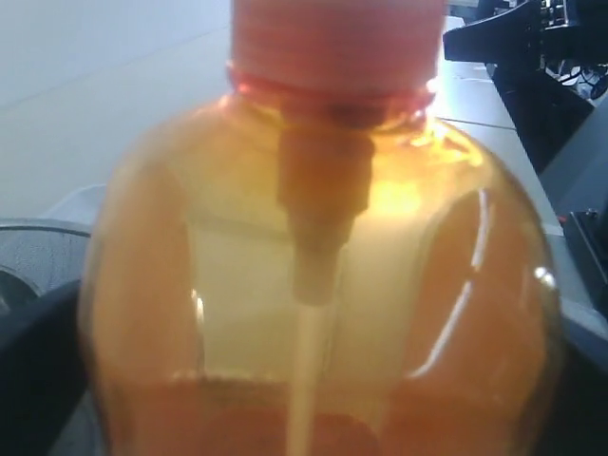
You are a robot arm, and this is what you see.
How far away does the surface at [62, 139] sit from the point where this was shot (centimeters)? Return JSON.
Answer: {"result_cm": 53.3}
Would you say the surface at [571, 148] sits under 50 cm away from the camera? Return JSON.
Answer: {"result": false}
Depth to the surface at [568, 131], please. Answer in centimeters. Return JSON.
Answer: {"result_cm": 101.4}
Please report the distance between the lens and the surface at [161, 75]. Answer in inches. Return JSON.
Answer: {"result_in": 30.2}
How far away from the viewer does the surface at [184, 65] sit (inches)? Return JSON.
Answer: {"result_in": 32.7}
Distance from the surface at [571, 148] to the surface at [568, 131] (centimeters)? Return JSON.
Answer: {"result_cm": 3.9}
